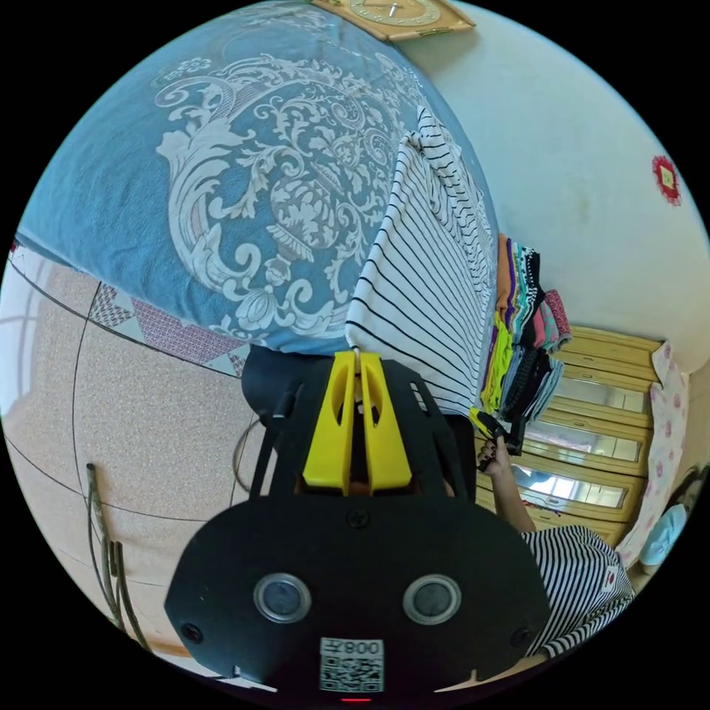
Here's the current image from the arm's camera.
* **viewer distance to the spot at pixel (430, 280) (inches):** 14.6
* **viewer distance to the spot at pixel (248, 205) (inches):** 5.4
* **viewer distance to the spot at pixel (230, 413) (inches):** 30.1
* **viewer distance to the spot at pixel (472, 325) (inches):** 24.8
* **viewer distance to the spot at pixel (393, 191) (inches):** 10.4
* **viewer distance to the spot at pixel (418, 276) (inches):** 13.1
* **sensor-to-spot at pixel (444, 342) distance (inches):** 17.2
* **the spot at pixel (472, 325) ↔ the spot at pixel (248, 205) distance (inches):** 27.1
